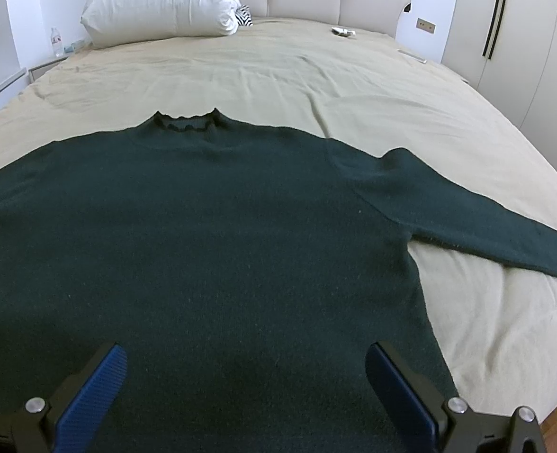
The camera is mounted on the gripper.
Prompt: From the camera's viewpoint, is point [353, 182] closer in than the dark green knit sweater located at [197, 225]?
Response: no

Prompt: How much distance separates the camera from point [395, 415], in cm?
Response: 7.9 centimetres.

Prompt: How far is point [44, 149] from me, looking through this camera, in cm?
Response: It's 31.2 centimetres away.

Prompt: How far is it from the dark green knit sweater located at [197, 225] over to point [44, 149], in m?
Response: Around 0.298 metres, point to point.

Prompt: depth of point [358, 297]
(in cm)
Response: 21.1 centimetres or so.

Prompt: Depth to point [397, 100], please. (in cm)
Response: Depth: 57.0 centimetres.

